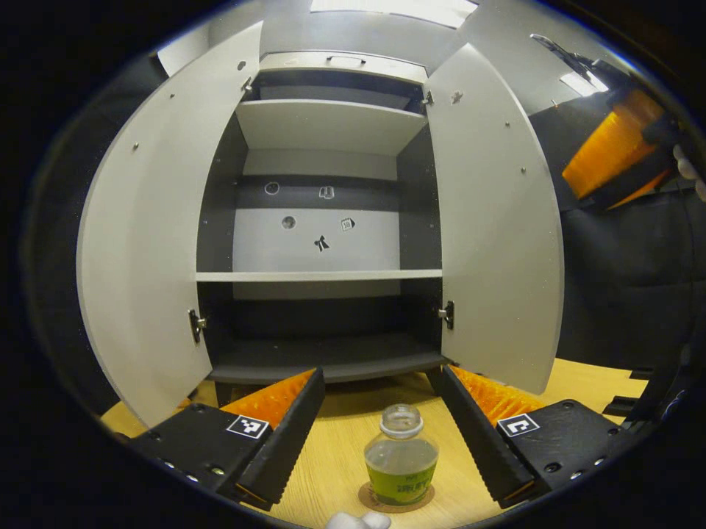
How far apart are the surface at column 288, row 155 and the grey cabinet located at column 325, row 275 in real space, point to point?
a. 119 cm
b. 49 cm
c. 76 cm
d. 187 cm
b. 49 cm
Given the surface at column 543, row 200 and the grey cabinet located at column 325, row 275, return the one closer to the camera.
a. the surface at column 543, row 200
b. the grey cabinet located at column 325, row 275
a. the surface at column 543, row 200
The surface at column 222, row 333 — depth?
a. 22 cm
b. 43 cm
c. 86 cm
b. 43 cm
How far is the surface at column 222, row 333 located from the surface at column 543, row 200?
a. 61 cm
b. 126 cm
c. 30 cm
a. 61 cm
From where the camera sits, does the surface at column 288, row 155 lie nearer than the surface at column 539, row 158?
a. Yes
b. No
b. No
